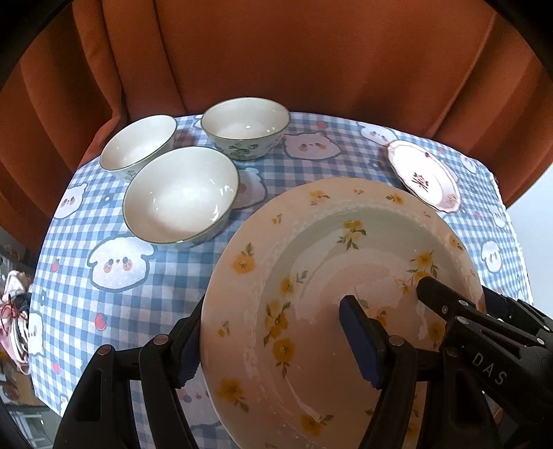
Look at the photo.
The estimated depth of the point at <378, 298> from the camera is 12.9 cm.
The distance of the point at <423, 323> from the point at <415, 164> is about 36.1 cm.
The point at <415, 164> lies at roughly 34.8 cm from the camera.
Seen from the camera, the point at <374, 102> lies further off than the point at <291, 295> by about 23.4 cm.
The point at <323, 200> appears at a camera distance of 12.6 cm.
Comparing how far the point at <423, 323> and the point at <99, 256> are from the camera, the farther is the point at <99, 256>.
